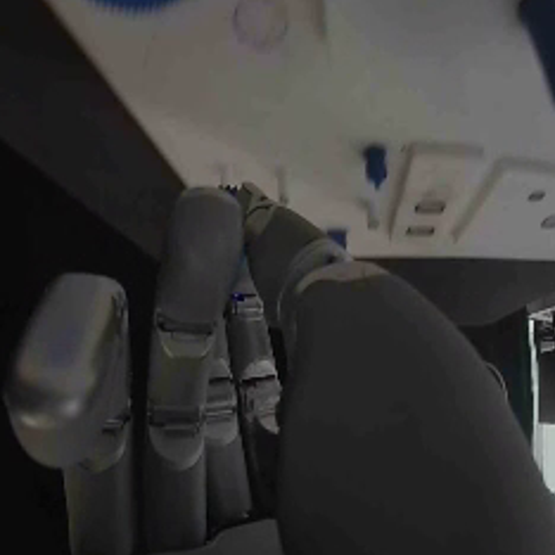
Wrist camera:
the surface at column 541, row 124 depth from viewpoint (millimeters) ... 139
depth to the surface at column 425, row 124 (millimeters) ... 165
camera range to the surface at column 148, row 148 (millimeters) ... 202
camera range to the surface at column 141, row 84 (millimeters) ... 151
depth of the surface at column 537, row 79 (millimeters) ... 113
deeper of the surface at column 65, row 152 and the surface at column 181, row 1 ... surface at column 65, row 152
